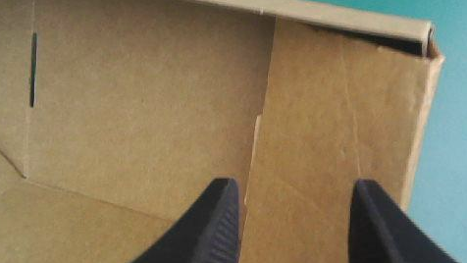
<question>If we only count the gripper's forward direction, how far is the box seen at (130,86) from the fingertips?</question>
<answer>Along where the gripper points, the separation between its tips and the box seen at (130,86) is 22.2 cm.</answer>
<question>left/right distance from the fingertips to the box seen at (130,86)</question>
<answer>Centering the tool tip on the box seen at (130,86) calls for a sideways translation of 11.5 cm left.</answer>
